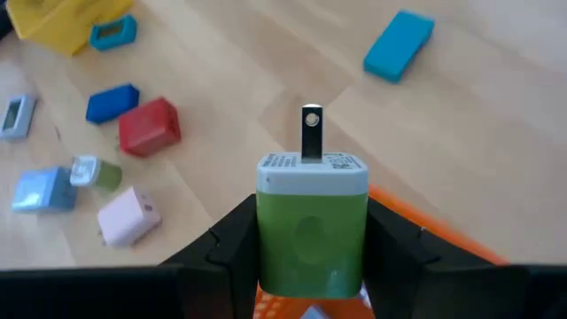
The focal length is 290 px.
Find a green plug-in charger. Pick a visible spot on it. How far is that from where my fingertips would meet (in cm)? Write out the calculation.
Where the fingertips would meet: at (310, 207), depth ≈ 10.9 cm
Green plug-in charger: at (312, 182), depth ≈ 7.8 cm
Ahead = object depth − fingertip depth = 7.8 − 10.9 = -3.1 cm
Right of the fingertips ≈ -0.2 cm
Down from the fingertips ≈ -1.2 cm
Distance = √(ahead² + right² + down²) = √((-3.1)² + (-0.2)² + (-1.2)²) = 3.3 cm
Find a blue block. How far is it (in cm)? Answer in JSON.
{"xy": [406, 35], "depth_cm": 25.1}
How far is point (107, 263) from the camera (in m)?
0.28
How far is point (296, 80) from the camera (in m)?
0.29
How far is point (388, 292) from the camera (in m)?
0.07
